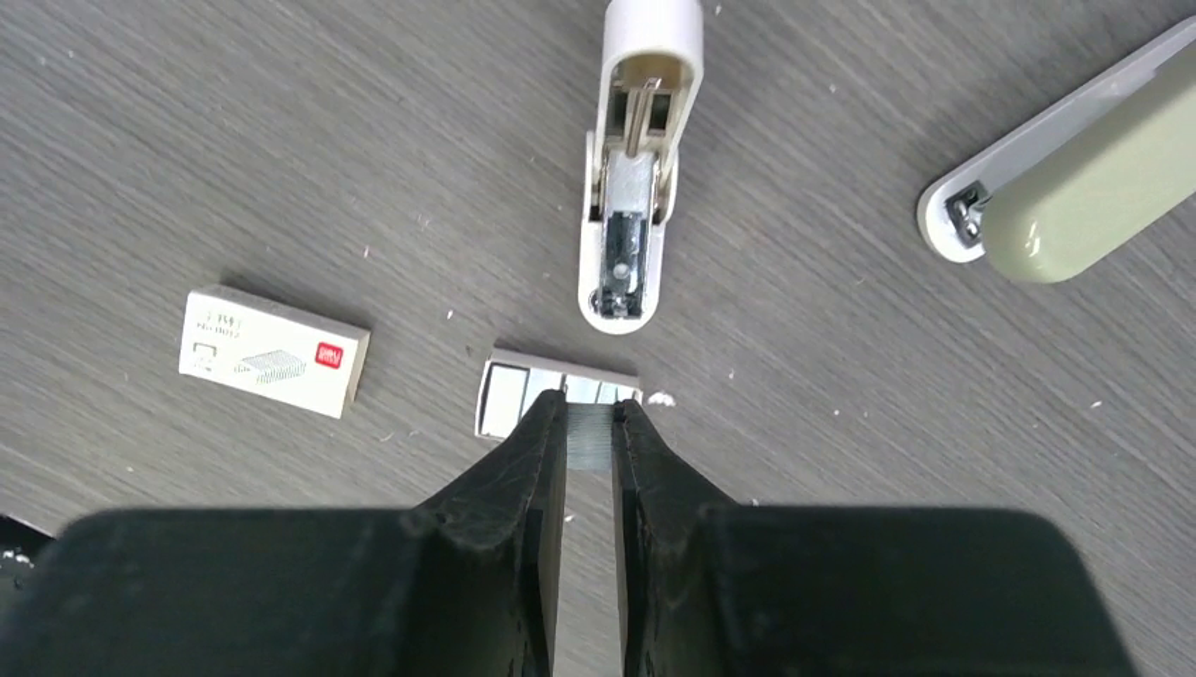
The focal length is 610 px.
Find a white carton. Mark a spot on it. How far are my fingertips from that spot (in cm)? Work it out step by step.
Where the fingertips would meet: at (588, 409), depth ≈ 14.9 cm
White carton: at (263, 349), depth ≈ 20.0 cm
Ahead = object depth − fingertip depth = 20.0 − 14.9 = 5.1 cm
Right of the fingertips ≈ -10.9 cm
Down from the fingertips ≈ -1.4 cm
Straight-line distance = √(ahead² + right² + down²) = √(5.1² + (-10.9)² + (-1.4)²) = 12.1 cm
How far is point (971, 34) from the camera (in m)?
0.191
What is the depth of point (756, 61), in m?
0.191
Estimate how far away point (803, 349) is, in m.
0.224
